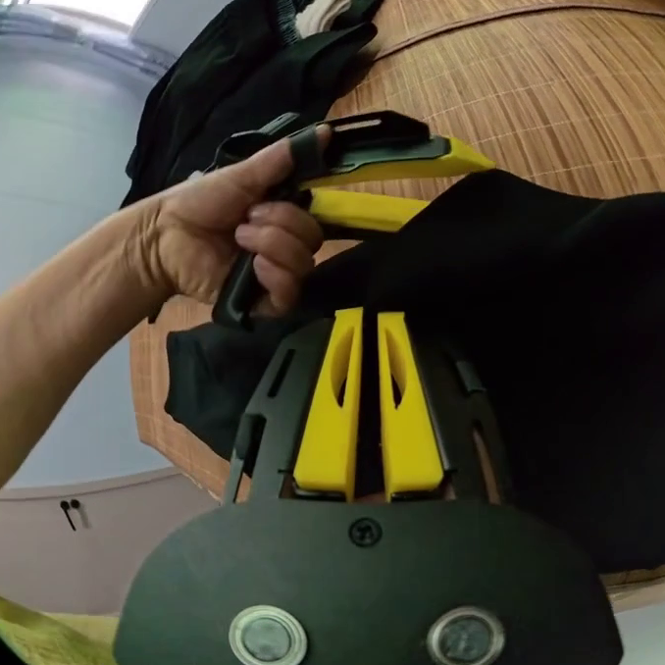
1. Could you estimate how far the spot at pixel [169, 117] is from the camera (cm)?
39.0
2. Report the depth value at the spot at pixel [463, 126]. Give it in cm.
19.7
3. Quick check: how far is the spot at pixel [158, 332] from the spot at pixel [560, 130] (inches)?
33.4
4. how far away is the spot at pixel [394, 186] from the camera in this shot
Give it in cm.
24.5
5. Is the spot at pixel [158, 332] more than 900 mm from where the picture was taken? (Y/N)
N.
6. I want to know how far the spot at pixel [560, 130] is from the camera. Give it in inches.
5.5
